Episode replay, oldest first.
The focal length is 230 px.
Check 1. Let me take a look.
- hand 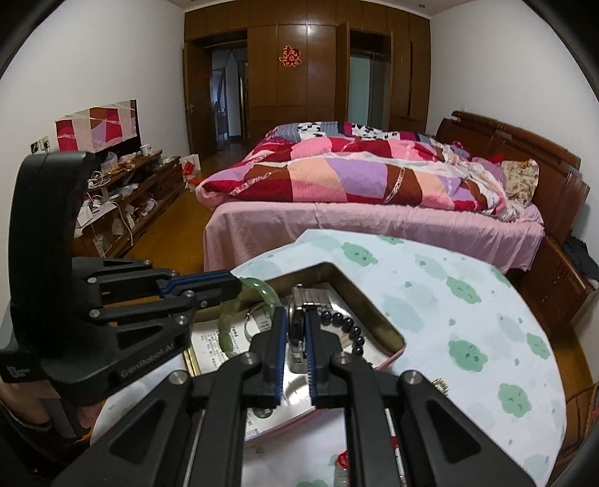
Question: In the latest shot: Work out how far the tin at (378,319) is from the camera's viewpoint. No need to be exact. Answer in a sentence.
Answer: The camera sees the tin at (378,319) at a depth of 231 millimeters.

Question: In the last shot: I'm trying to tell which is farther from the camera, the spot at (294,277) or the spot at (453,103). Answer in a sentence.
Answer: Of the spot at (294,277) and the spot at (453,103), the camera is farther from the spot at (453,103).

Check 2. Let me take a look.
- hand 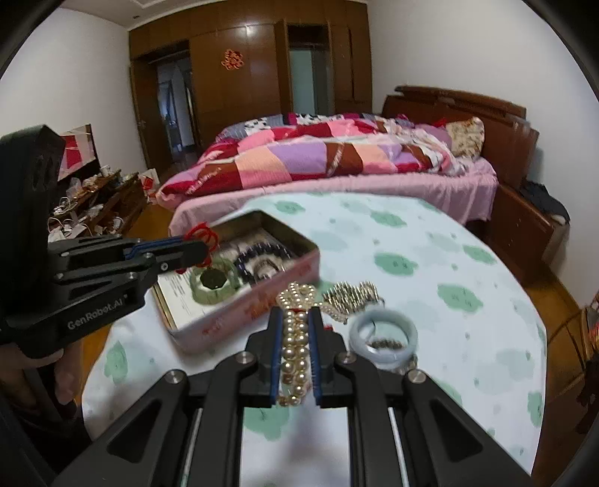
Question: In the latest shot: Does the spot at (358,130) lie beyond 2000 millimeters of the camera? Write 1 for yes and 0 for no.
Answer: 0

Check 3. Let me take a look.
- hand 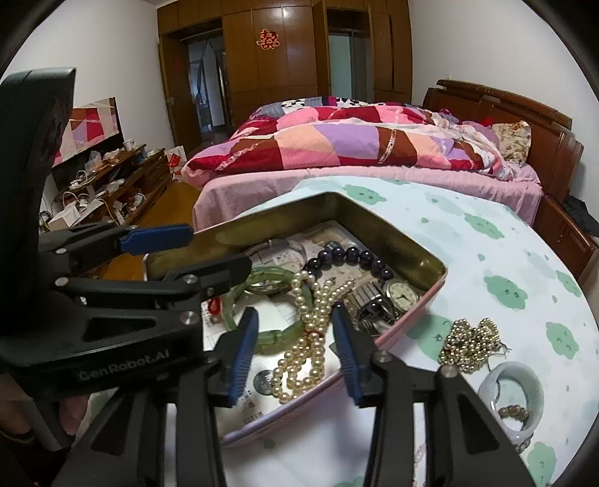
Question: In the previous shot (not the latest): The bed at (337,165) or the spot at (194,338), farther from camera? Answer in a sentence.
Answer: Seen from the camera, of the bed at (337,165) and the spot at (194,338) the further one is the bed at (337,165).

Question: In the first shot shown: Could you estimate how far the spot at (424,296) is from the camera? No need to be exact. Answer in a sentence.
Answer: The distance between the lens and the spot at (424,296) is 294 millimeters.

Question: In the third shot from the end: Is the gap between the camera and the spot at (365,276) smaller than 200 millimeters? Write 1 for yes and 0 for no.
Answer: 0

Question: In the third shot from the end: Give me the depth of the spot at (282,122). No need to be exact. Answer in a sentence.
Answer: As far as I can tell, the spot at (282,122) is 2832 millimeters from the camera.

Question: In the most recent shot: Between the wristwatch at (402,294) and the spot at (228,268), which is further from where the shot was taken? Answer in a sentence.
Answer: Between the spot at (228,268) and the wristwatch at (402,294), the one lying at greater depth is the wristwatch at (402,294).

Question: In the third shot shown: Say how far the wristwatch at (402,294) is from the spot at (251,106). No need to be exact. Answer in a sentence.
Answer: The wristwatch at (402,294) and the spot at (251,106) are 3318 millimeters apart.

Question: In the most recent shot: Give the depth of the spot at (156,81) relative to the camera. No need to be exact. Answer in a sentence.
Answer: Along the camera's viewing axis, the spot at (156,81) is 1931 millimeters out.

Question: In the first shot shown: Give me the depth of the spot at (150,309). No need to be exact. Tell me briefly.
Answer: The spot at (150,309) sits 105 millimeters from the camera.

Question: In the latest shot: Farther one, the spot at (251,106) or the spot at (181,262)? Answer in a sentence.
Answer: Between the spot at (181,262) and the spot at (251,106), the one that lies farther from the camera is the spot at (251,106).

